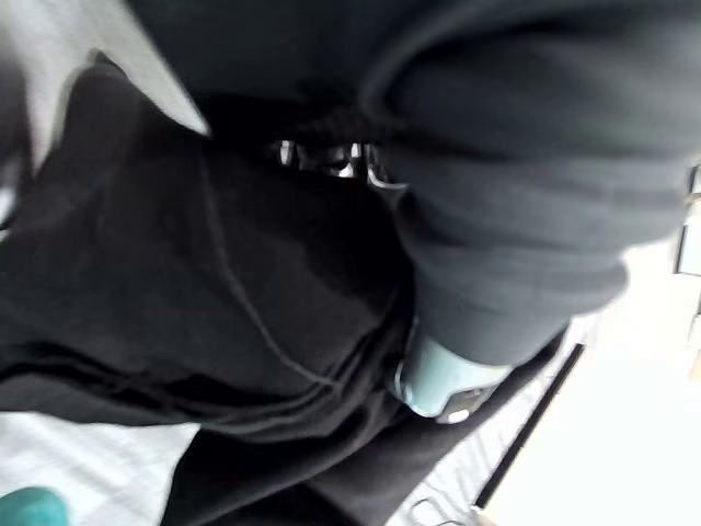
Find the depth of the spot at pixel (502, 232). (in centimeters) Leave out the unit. 6.9
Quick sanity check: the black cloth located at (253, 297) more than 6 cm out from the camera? yes
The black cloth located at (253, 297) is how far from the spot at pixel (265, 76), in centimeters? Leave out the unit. 8.2
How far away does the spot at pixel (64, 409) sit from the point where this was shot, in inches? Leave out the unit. 4.5
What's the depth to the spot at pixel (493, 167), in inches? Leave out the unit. 2.5
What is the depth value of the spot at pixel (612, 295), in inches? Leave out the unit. 3.0
